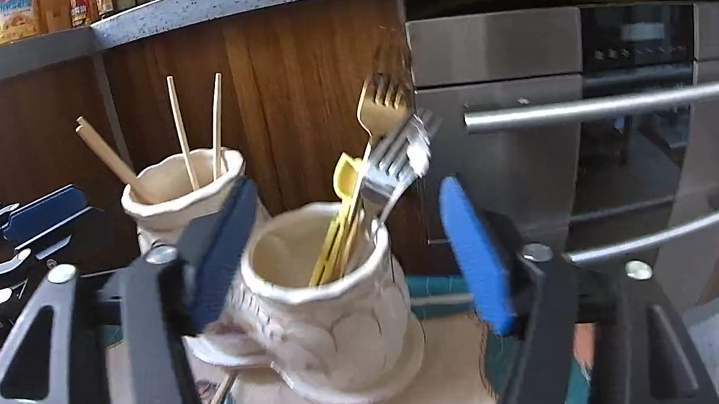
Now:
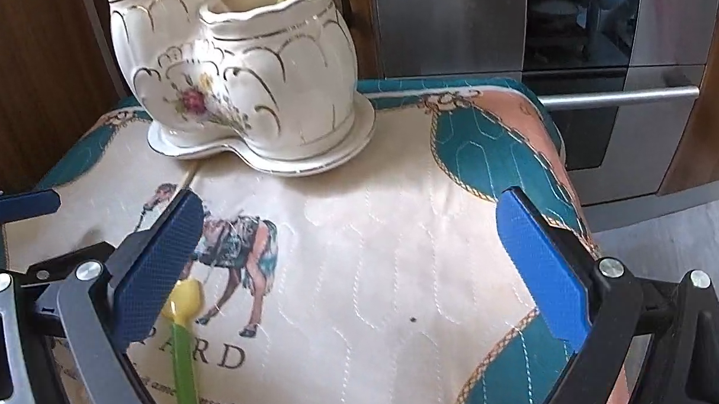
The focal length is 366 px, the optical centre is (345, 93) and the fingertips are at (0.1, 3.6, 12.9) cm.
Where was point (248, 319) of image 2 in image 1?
out of view
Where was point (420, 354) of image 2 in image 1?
out of view
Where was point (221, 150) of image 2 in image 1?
[264, 366]
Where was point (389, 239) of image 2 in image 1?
out of view
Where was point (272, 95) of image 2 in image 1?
[323, 361]
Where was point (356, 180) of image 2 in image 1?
out of view
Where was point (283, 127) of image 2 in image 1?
[333, 378]
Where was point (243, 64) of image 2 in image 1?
[292, 334]
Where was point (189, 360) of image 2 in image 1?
out of view
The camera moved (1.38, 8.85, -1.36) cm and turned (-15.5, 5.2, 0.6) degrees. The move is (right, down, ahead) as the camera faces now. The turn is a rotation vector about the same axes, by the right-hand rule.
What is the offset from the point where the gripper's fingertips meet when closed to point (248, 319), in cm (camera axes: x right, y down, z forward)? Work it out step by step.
Match in image 1: out of view, so can't triangulate
Depth ≈ 14.8 cm
Right of the camera ≈ -4.7 cm
Down from the camera ≈ 10.9 cm
Offset = (right, down, depth) - fingertips = (-4.7, 10.9, 14.8) - (0.1, 3.6, 12.9) = (-4.8, 7.3, 1.9) cm
Between the fingers? no
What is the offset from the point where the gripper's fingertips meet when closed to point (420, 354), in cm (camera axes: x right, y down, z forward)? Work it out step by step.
Match in image 1: out of view, so can't triangulate
Depth ≈ 12.2 cm
Right of the camera ≈ 3.1 cm
Down from the camera ≈ 10.9 cm
Offset = (right, down, depth) - fingertips = (3.1, 10.9, 12.2) - (0.1, 3.6, 12.9) = (3.0, 7.3, -0.7) cm
Between the fingers? no
